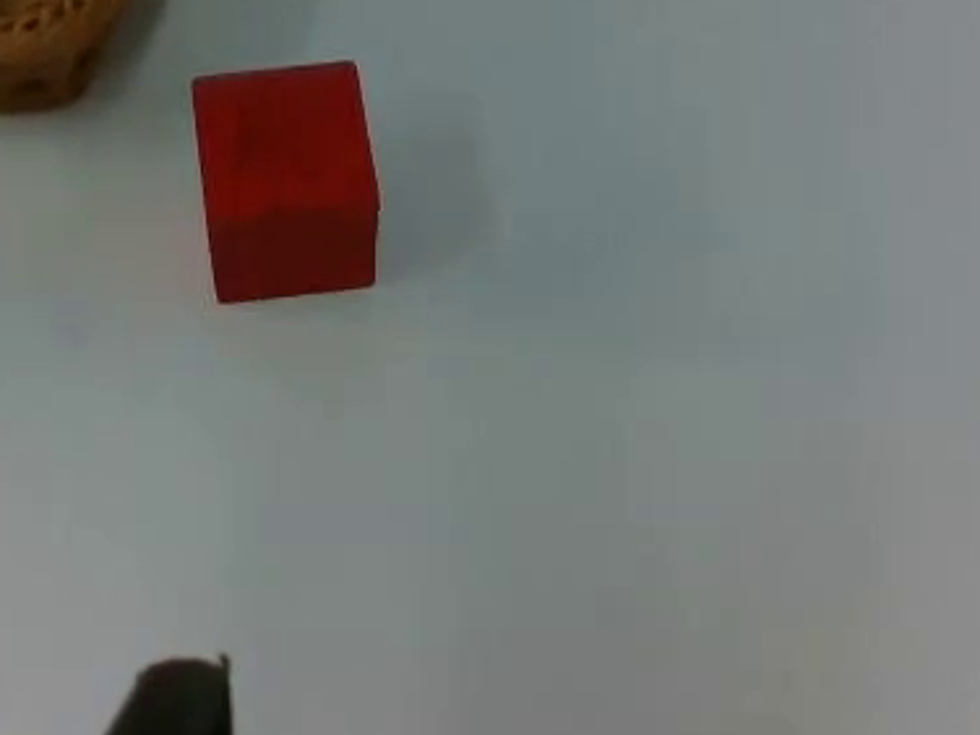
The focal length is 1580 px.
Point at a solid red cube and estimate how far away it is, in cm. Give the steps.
Pixel: (288, 170)
Opposite edges: (277, 71), (302, 292)
Size in the image = √((302 - 277)² + (292 - 71)²) = 222 px
Physical size ≈ 6.4 cm
Depth = focal length · physical size / size in the image = 1580 · 6.4 / 222 = 45.5 cm
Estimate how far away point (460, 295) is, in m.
0.473
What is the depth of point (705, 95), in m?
0.508
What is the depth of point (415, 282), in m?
0.476
